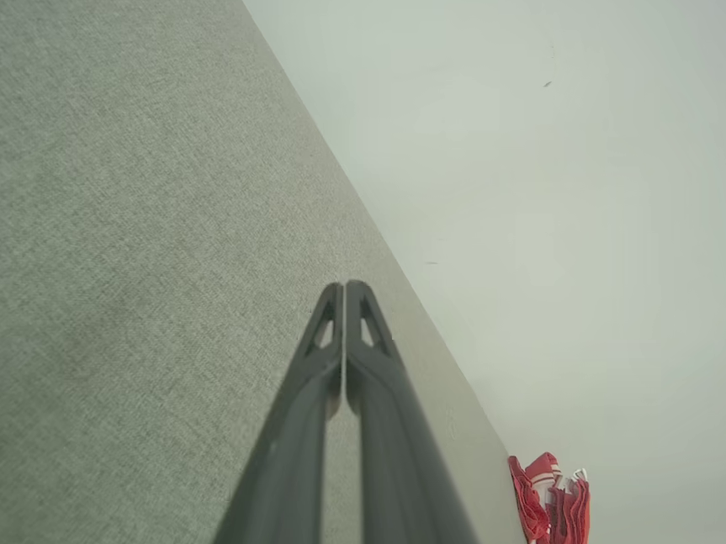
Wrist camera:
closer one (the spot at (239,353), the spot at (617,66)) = The spot at (239,353)
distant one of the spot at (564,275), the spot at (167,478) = The spot at (564,275)
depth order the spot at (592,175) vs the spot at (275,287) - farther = The spot at (592,175)
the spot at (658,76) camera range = 52.3 cm
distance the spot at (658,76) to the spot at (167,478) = 66.7 cm
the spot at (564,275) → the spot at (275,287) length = 56.5 cm
